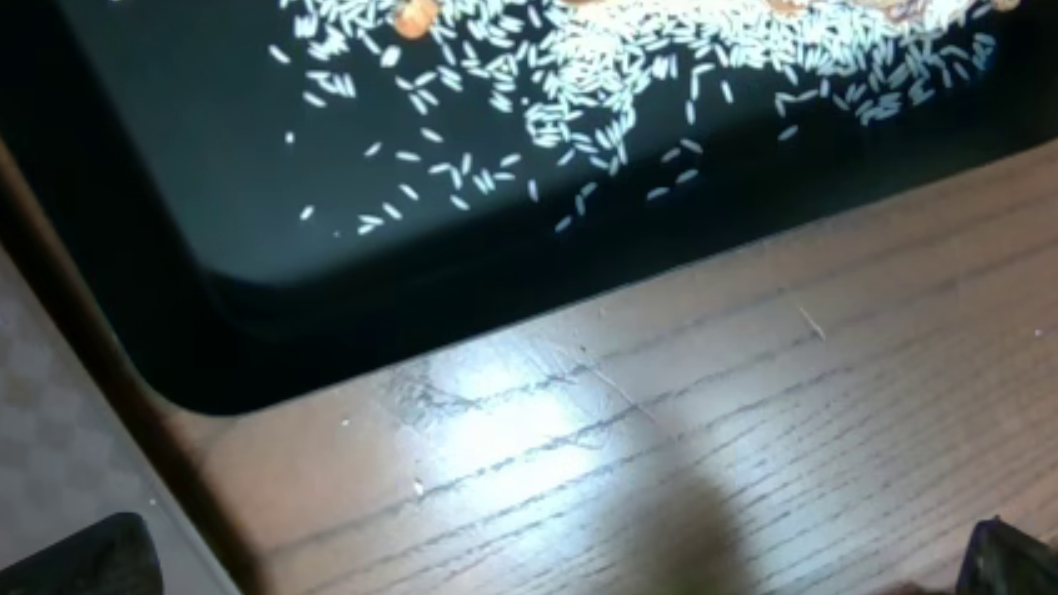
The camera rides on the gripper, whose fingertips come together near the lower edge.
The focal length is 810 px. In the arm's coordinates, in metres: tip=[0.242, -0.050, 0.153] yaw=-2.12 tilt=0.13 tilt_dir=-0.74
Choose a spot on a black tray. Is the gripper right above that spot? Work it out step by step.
Black tray: at (141, 101)
Spot straight below the gripper: (538, 250)
Offset right in the image ≈ -0.116 m
Offset up in the image ≈ 0.045 m
Image right, in the arm's axes = (cos(yaw), sin(yaw)) = (cos(-2.12), sin(-2.12)) = (-0.522, -0.853)
Image up, in the arm's axes = (-sin(yaw), cos(yaw)) = (0.853, -0.522)
Move = offset right × image right + offset up × image up = -0.116 × (-0.522, -0.853) + 0.045 × (0.853, -0.522) = (0.099, 0.075) m
Target = tip + move = (0.242, -0.050) + (0.099, 0.075) = (0.341, 0.025) m
Length of the move = √(0.099² + 0.075²) = 0.124 m
Lined up (within 0.02 m)? 0.124 ≥ 0.02, so no
